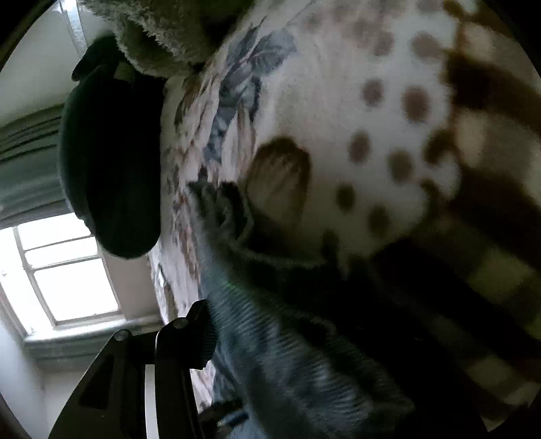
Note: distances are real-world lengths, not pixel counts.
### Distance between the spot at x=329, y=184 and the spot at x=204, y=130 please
About 162 millimeters, straight-line.

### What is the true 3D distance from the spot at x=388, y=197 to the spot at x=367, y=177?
They're about 12 millimeters apart.

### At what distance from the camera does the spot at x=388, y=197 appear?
Maybe 70 millimeters.

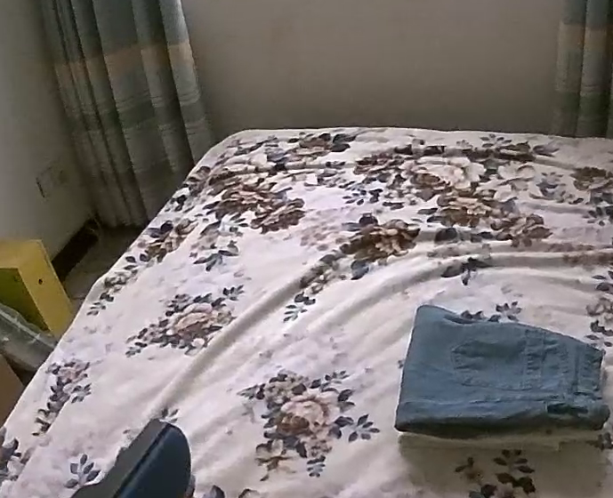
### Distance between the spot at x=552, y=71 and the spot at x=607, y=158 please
About 430 millimeters, straight-line.

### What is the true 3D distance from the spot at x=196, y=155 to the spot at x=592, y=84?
They're about 1585 millimeters apart.

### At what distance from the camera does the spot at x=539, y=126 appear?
Maybe 1872 millimeters.

